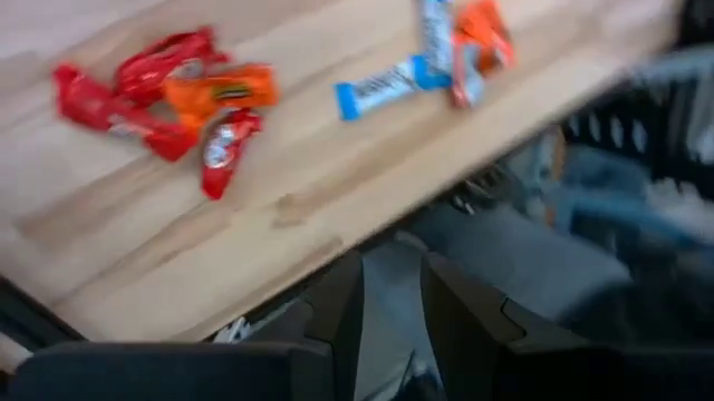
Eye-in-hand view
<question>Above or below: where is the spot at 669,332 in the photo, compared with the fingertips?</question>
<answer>In the photo, the spot at 669,332 is below the fingertips.</answer>
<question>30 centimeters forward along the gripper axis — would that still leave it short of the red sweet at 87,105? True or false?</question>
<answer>false</answer>
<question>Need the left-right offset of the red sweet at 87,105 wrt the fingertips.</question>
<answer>Probably 19.1 centimeters to the left.</answer>
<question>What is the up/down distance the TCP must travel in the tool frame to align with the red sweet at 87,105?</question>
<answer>Target offset 3.6 centimeters up.</answer>
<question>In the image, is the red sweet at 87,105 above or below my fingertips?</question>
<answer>The red sweet at 87,105 appears above the fingertips in the image.</answer>
